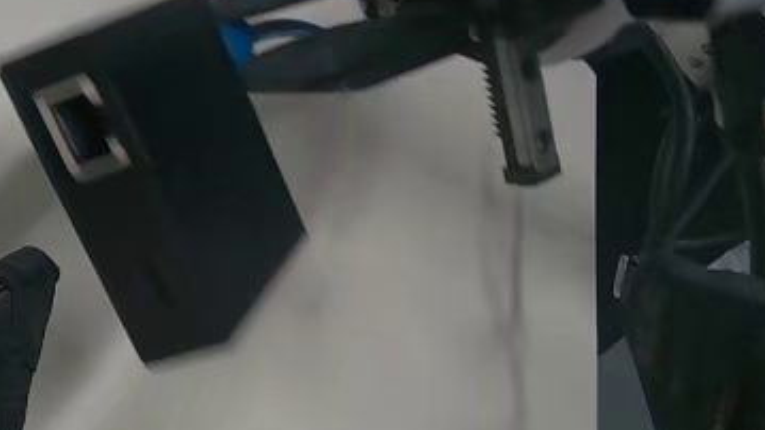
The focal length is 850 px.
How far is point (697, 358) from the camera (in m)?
0.082
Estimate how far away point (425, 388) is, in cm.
25.7
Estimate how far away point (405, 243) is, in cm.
30.8
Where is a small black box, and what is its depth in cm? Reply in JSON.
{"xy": [133, 109], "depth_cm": 13.2}
